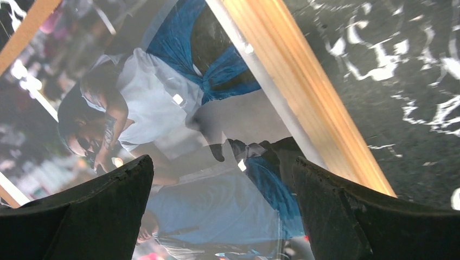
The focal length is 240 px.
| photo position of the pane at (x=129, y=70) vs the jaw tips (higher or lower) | Higher |
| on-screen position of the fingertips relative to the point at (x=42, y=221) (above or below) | Above |
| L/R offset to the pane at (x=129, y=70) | Left 0.068m |
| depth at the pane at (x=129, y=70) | 0.173m |
